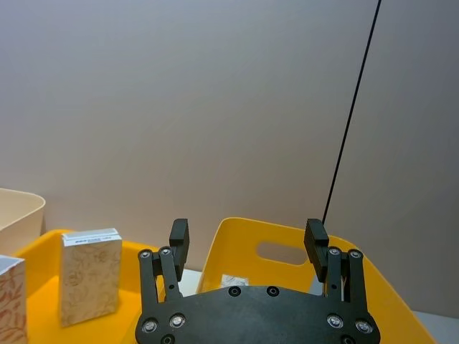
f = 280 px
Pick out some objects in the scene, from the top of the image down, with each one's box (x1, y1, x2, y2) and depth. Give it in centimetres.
1. cream plastic bin: [0, 188, 45, 255]; 46.5 cm
2. yellow plastic bin: [197, 218, 436, 344]; 43.7 cm
3. beige patterned box: [60, 229, 122, 326]; 31.6 cm
4. yellow plastic bin: [16, 230, 157, 344]; 36.0 cm

